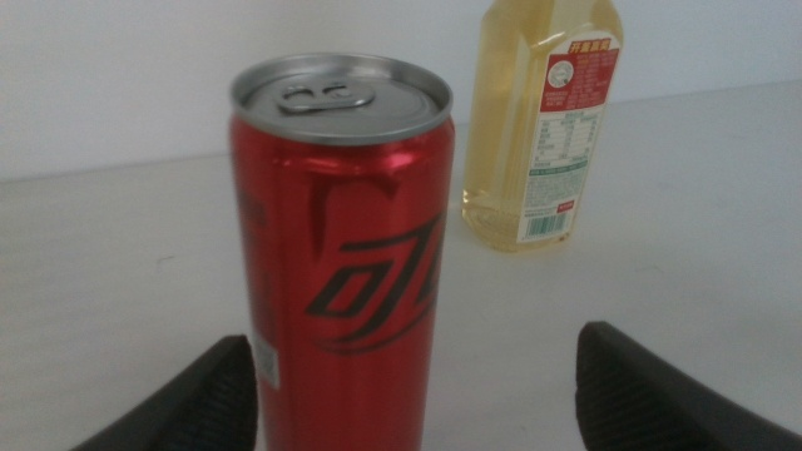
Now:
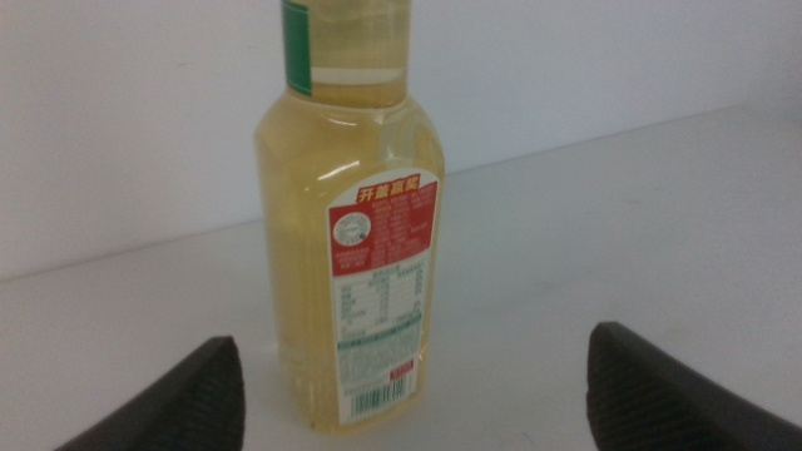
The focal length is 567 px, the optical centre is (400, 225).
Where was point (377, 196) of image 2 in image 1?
[582, 50]
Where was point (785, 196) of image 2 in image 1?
out of view
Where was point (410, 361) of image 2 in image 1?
[572, 201]
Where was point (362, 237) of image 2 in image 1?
[565, 82]
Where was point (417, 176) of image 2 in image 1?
[609, 40]
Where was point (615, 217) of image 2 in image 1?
[722, 147]
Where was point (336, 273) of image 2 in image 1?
[542, 109]
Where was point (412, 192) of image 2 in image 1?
[603, 52]
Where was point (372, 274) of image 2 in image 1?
[565, 115]
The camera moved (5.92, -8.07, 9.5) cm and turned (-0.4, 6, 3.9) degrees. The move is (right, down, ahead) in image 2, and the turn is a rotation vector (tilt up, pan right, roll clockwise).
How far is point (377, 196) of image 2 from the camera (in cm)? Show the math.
In image 1: (582, 50)
Lens distortion: small
With the camera's turn undone = (582, 50) rotated by (0.4, -6, -3.9) degrees = (507, 41)
Disparity in y = 41 - 196 = -155 px
Pixels from centre = 41 - 225 = -184 px
Depth = (focal length * move down - pixels from centre * move ahead) / disparity = (567 * (-8.07) - (-184) * 9.5) / (-155) = (-4575.69 - (-1748)) / (-155) = -2827.69 / (-155) = 18.2 cm
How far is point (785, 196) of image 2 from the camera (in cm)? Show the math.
In image 1: out of view, so can't triangulate
Depth ≈ 45.9 cm
